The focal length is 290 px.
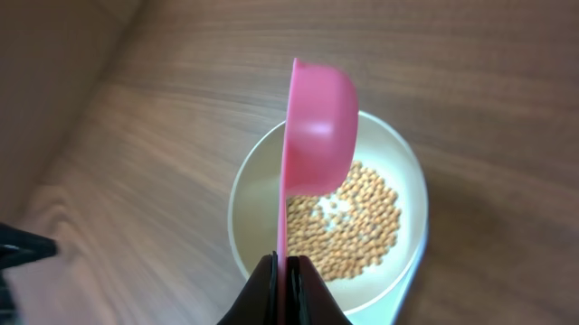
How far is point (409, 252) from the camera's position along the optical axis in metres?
0.214

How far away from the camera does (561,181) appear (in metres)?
0.242

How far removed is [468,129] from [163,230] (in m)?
0.434

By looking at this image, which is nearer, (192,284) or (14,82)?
(192,284)

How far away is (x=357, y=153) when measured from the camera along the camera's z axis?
29.0 centimetres

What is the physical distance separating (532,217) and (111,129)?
2.394ft

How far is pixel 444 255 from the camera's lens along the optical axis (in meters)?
0.266

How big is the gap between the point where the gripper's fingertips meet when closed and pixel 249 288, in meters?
0.028

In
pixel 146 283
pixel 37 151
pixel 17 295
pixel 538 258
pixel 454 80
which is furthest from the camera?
pixel 37 151

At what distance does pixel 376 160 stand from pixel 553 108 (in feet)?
0.531

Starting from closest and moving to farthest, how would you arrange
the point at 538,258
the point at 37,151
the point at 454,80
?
the point at 538,258
the point at 454,80
the point at 37,151

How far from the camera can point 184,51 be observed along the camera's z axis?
23.72 inches

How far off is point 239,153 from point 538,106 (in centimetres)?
34.5

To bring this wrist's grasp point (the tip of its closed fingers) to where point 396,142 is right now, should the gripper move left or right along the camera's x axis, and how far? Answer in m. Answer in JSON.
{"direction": "right", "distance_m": 0.083}

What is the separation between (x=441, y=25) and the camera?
339 millimetres

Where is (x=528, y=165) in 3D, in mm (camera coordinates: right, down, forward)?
(214, 3, 256)

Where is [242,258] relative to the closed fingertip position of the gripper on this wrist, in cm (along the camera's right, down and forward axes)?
(-3.8, 4.9, 15.7)

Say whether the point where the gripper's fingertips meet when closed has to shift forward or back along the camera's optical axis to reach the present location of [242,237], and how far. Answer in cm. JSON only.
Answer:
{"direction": "forward", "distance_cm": 17.3}

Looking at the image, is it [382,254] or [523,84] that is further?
[523,84]

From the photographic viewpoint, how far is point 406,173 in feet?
0.776

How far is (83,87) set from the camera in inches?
29.88

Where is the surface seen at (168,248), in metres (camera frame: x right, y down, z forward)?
(-0.177, 0.131, 0.440)

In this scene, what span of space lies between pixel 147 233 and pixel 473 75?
1.647 ft

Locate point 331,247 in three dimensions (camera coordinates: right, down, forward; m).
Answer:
(0.042, 0.080, 0.272)

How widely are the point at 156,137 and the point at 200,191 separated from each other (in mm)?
179

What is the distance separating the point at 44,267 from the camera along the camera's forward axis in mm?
603

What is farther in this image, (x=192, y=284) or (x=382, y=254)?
(x=192, y=284)
